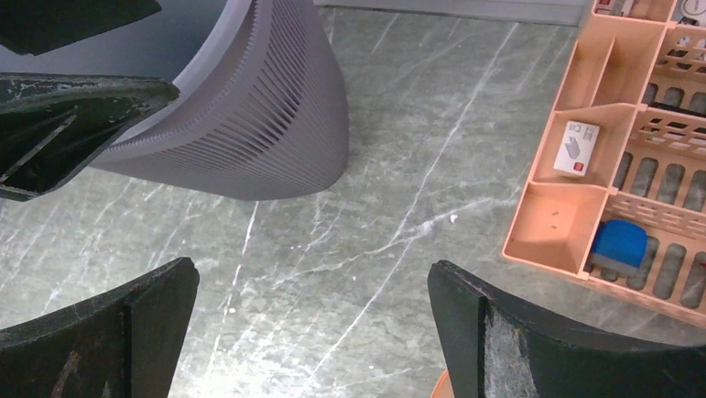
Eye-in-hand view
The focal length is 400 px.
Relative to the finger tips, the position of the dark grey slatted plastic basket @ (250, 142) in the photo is higher.
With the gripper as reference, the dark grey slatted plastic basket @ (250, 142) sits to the left.
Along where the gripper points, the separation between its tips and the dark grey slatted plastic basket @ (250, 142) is 16.6 cm.
